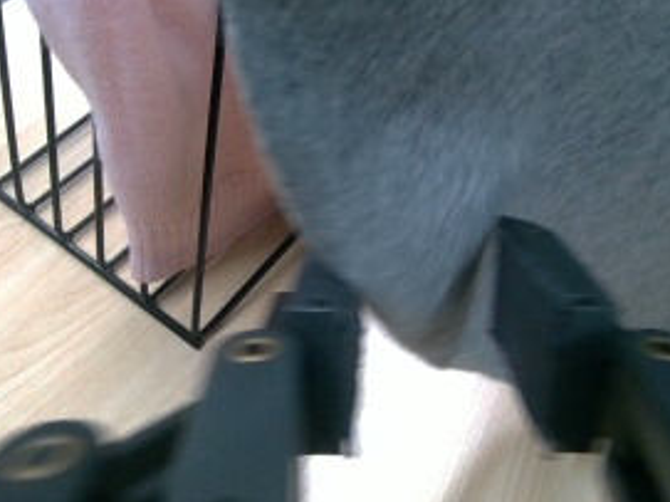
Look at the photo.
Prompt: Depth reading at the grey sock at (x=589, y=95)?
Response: Approximately 9.8 centimetres.

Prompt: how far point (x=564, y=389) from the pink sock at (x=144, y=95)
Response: Around 14.2 centimetres, point to point.

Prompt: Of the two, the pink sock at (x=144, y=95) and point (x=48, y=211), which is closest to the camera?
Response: It looks like the pink sock at (x=144, y=95) is nearer.

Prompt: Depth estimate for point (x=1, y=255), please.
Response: It's 27.8 centimetres away.

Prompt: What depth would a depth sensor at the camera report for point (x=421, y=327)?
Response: The depth is 10.8 centimetres.

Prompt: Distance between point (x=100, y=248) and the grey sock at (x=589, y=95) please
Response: It's about 23.2 centimetres.

